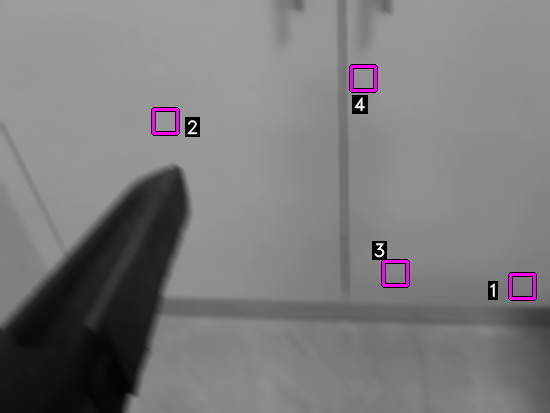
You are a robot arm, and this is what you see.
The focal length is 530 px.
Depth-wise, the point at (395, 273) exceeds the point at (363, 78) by 20 centimetres.
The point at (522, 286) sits 75 centimetres from the camera.
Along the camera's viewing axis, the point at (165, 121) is 64 centimetres out.
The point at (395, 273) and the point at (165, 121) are 39 centimetres apart.
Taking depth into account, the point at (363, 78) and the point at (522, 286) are 42 centimetres apart.
